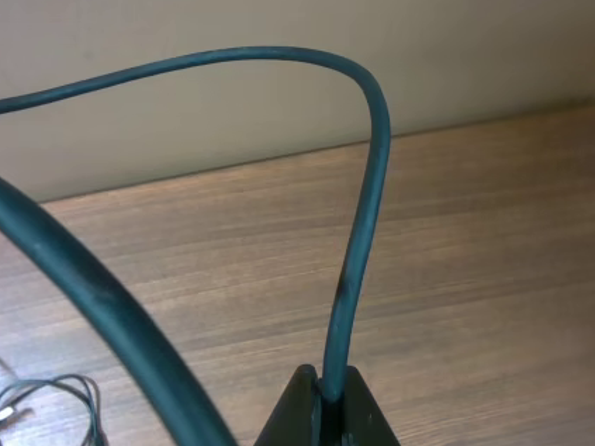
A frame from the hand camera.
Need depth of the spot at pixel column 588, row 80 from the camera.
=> 0.626 meters.
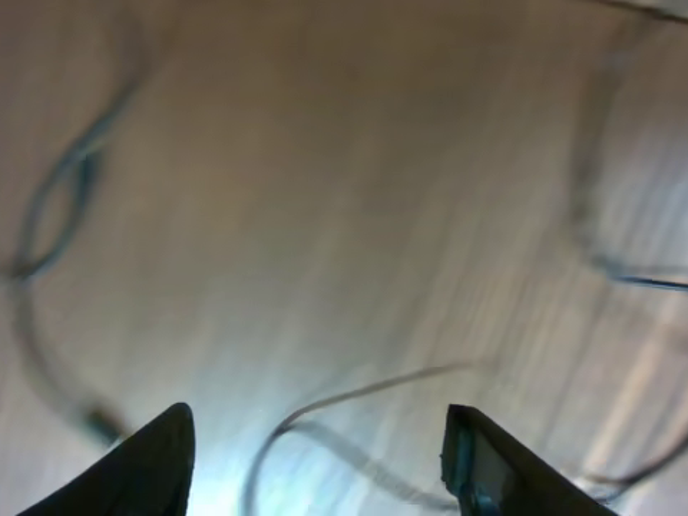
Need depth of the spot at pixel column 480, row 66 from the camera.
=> 0.236 meters.
